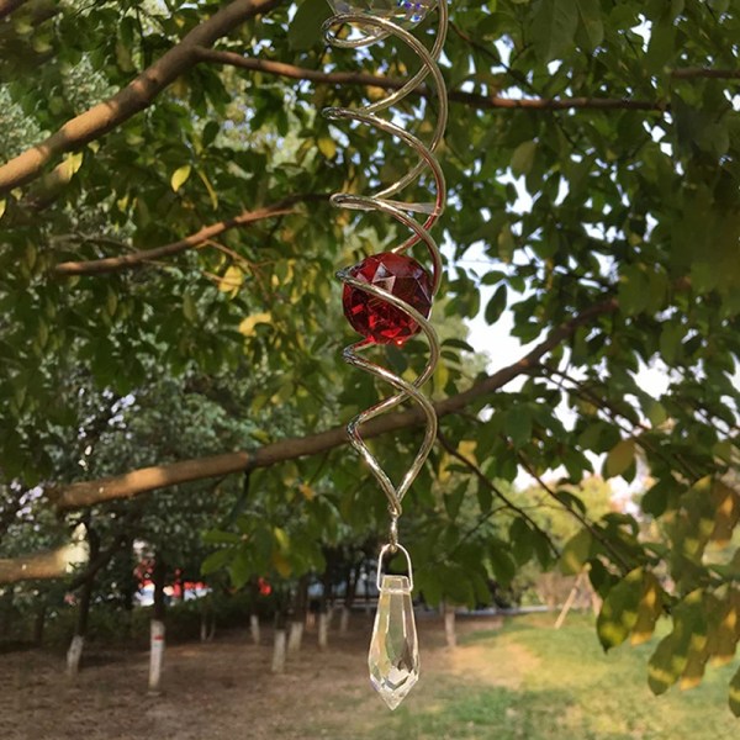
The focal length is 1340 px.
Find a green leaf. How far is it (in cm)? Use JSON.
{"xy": [678, 645], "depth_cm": 79.9}
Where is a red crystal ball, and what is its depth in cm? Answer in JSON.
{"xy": [380, 310], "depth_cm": 43.8}
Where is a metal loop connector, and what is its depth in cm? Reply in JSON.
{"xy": [392, 551], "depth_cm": 44.9}
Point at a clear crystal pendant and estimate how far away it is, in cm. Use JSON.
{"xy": [394, 639], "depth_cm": 42.3}
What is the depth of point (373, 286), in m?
0.430
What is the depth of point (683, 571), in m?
0.837
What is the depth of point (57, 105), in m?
1.106
